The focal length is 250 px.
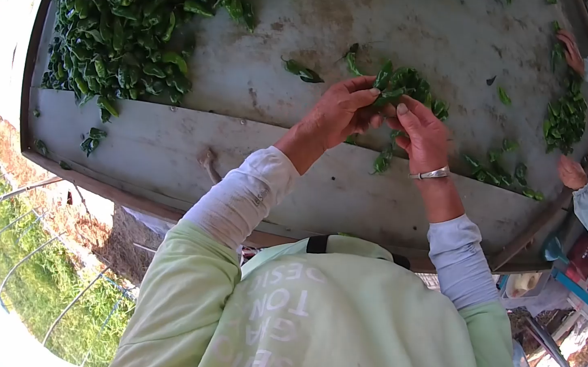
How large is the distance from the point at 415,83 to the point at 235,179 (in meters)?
0.346

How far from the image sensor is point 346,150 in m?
0.424

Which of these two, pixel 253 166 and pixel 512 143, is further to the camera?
pixel 512 143

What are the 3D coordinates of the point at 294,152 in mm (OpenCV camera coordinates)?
(0, -38, 310)

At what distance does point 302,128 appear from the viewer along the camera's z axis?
306 mm

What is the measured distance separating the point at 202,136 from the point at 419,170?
371 mm

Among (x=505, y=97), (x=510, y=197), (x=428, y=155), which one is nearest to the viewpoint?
(x=428, y=155)

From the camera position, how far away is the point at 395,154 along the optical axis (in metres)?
0.418

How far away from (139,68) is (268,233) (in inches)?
16.57

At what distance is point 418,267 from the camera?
0.492m

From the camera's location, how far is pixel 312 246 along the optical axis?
0.385m

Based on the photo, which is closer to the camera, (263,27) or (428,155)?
(428,155)

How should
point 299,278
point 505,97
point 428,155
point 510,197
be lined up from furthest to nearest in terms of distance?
point 510,197, point 505,97, point 428,155, point 299,278

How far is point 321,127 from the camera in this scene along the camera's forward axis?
301mm

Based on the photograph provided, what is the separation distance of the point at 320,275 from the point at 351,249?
0.134 metres

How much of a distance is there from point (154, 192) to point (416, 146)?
0.518 m

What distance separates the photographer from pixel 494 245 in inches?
20.06

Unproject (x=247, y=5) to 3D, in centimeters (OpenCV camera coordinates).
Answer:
(-8.8, -31.2, 35.2)

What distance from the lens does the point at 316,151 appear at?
32.1 centimetres

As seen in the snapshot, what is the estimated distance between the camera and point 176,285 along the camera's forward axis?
20.7 centimetres

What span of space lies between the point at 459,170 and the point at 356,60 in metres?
0.314

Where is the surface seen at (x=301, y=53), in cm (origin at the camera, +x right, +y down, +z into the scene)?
(1.1, -22.7, 39.1)

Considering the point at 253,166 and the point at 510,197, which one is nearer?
the point at 253,166
